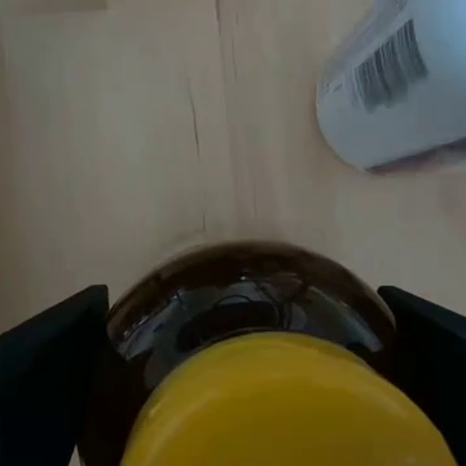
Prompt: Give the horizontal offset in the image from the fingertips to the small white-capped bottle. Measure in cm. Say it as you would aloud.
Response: right: five centimetres

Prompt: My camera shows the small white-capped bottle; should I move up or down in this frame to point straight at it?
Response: up

